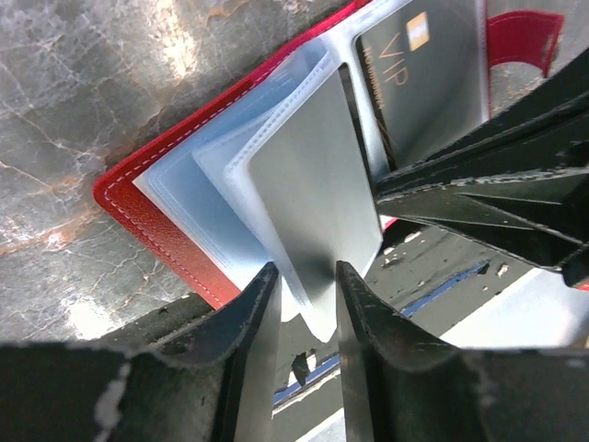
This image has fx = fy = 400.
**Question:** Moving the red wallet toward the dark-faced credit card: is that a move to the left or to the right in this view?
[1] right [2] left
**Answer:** [2] left

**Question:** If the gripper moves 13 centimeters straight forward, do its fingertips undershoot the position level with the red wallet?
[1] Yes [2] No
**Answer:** [2] No

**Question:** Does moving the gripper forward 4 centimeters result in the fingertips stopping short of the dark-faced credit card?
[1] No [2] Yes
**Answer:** [2] Yes

